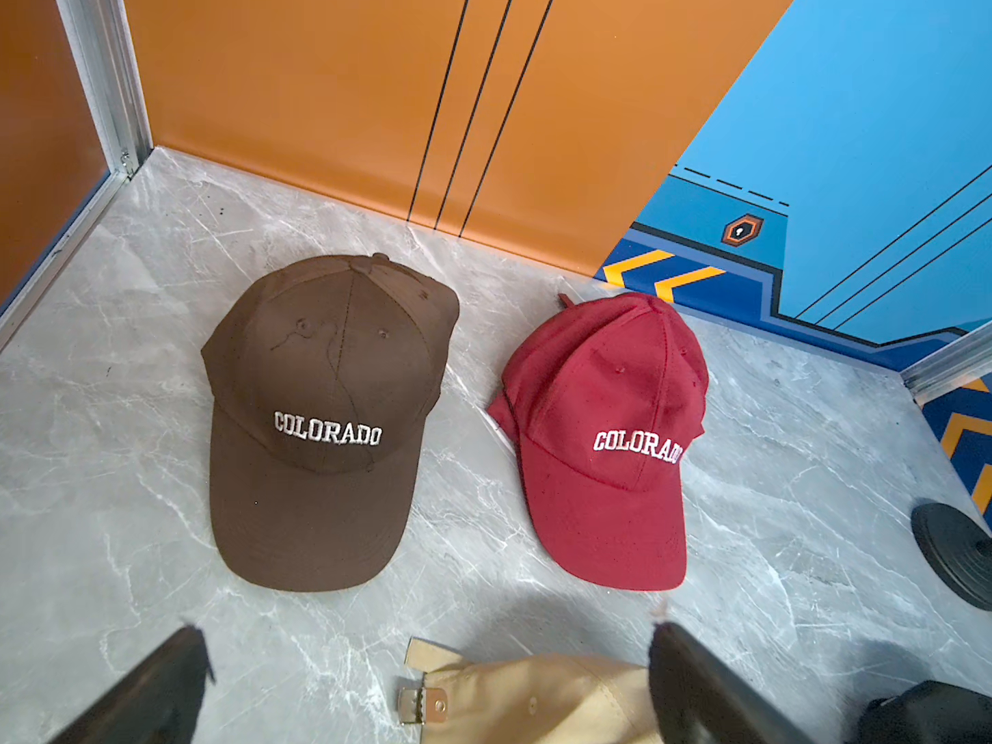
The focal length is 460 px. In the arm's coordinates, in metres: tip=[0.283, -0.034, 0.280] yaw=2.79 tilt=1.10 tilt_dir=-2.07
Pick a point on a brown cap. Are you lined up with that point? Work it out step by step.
Brown cap: at (325, 353)
Where the gripper would land if it went straight down: (316, 708)
Error right in the image ≈ -0.030 m
Error up in the image ≈ 0.178 m
Image right, in the arm's axes = (cos(yaw), sin(yaw)) = (cos(2.79), sin(2.79)) = (-0.939, 0.344)
Image up, in the arm's axes = (-sin(yaw), cos(yaw)) = (-0.344, -0.939)
Move = error right * image right + error up * image up = -0.030 * (-0.939, 0.344) + 0.178 * (-0.344, -0.939) = (-0.033, -0.177) m
Goal = tip + move = (0.283, -0.034) + (-0.033, -0.177) = (0.250, -0.211) m
Distance to move = sqrt((-0.033)^2 + (-0.177)^2) = 0.180 m
Lined up (within 0.02 m)? 0.180 >= 0.02, so no
